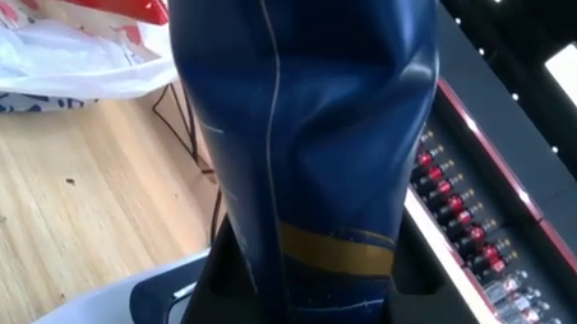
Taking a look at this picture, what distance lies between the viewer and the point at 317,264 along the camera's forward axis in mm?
63

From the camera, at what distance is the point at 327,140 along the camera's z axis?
0.173 ft

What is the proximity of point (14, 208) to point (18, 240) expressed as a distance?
0.017m

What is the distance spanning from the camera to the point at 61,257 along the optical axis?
0.192 m

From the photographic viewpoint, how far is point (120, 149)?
32.0 centimetres

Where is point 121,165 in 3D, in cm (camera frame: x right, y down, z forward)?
(-12.2, 0.3, 30.6)

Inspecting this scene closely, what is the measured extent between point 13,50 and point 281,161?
0.614 feet

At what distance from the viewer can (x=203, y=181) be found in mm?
452

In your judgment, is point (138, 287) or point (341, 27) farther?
point (138, 287)

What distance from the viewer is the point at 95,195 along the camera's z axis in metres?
0.251

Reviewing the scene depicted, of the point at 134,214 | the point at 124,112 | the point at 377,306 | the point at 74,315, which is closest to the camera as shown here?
the point at 377,306

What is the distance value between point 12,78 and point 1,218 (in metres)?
0.060

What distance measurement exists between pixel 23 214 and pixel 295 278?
173mm

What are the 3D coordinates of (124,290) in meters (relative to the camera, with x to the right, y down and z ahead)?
(-0.048, 0.037, 0.120)

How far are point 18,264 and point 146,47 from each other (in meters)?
0.158

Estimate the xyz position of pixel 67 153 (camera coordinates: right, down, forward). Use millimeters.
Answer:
(-133, -5, 251)

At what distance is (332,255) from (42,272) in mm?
164

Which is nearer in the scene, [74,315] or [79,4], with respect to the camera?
[74,315]

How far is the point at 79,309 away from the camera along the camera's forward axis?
0.356ft

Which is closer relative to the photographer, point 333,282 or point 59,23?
point 333,282

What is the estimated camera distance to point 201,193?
16.73 inches

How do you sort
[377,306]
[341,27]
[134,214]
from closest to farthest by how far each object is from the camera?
[341,27] → [377,306] → [134,214]

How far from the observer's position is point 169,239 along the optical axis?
0.303 meters
